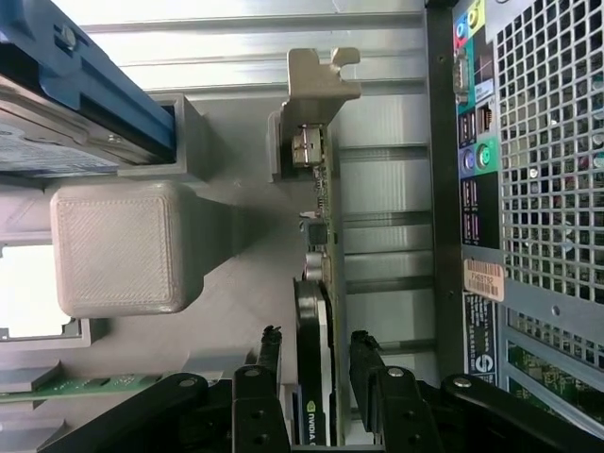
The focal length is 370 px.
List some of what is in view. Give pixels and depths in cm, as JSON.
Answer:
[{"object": "pale metal bracket", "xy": [317, 87], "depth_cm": 9.6}]

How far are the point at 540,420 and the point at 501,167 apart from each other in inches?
4.64

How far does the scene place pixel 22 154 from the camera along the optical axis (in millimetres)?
145

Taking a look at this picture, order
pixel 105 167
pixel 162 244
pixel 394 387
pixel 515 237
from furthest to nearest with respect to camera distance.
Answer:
pixel 105 167, pixel 515 237, pixel 394 387, pixel 162 244

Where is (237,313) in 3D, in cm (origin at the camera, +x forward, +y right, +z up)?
(21.9, -3.8, -4.9)

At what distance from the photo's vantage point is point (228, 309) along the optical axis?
0.219 meters

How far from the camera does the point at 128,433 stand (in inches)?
3.03

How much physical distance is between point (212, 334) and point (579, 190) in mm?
190

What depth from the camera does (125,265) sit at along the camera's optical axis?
76mm

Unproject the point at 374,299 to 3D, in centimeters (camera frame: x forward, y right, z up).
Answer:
(22.7, 4.5, -4.2)

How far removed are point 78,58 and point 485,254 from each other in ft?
0.602

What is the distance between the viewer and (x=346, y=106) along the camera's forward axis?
22.2cm

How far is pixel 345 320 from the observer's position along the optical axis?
0.226 m

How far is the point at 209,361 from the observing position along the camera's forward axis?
0.686 feet

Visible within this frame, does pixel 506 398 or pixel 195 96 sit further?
pixel 195 96

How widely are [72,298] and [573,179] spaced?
0.504ft

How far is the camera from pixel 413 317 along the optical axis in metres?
0.227

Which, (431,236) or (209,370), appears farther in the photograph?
(431,236)
